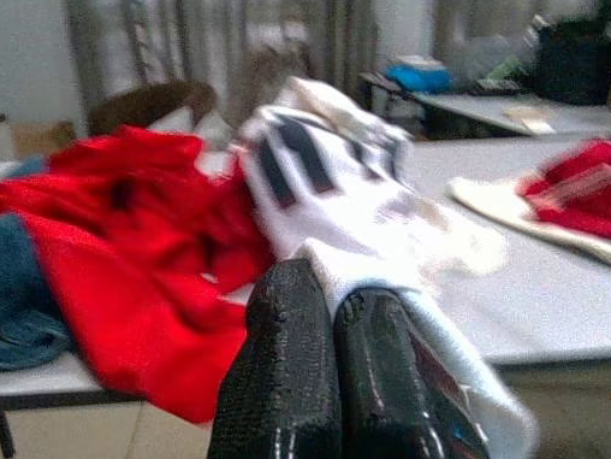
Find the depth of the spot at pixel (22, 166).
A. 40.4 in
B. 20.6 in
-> B
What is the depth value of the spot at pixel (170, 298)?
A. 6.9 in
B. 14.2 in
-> B
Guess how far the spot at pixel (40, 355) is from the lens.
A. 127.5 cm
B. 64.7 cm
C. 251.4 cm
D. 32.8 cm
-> D
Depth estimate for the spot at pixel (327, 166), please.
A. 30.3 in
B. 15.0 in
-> B
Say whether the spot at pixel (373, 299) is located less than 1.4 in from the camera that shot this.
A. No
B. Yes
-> A
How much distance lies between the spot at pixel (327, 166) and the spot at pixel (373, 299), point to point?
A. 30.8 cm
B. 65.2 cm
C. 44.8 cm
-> A
